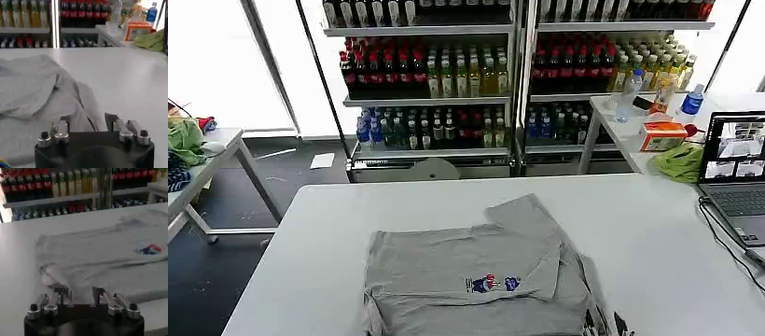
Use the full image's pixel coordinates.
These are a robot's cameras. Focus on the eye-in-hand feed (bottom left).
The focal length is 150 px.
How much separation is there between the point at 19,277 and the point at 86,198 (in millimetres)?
1238

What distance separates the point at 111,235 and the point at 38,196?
107.9 cm

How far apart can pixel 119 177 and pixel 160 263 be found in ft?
4.20

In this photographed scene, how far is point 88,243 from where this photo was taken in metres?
0.47

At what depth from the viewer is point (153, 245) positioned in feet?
1.43

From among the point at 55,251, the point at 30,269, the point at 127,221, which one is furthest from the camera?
the point at 127,221

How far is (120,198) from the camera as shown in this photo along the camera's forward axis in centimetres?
168.0

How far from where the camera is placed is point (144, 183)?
1.51 metres

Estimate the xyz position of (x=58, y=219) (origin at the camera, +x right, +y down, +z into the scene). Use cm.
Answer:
(-11.4, -14.1, 65.5)

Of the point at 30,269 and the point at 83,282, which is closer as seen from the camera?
the point at 83,282

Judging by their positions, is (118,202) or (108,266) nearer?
(108,266)

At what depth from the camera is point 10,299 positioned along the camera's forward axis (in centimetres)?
28.0

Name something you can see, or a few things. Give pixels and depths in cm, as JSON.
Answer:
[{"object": "grey short-sleeved shirt", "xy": [115, 266], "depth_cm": 36.1}]

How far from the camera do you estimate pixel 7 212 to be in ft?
6.24

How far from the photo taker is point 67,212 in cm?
149.5

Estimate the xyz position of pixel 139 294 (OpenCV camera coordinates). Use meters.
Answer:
(0.098, 0.077, 0.279)

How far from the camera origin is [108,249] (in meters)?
0.43

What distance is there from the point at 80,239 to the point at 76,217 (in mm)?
221
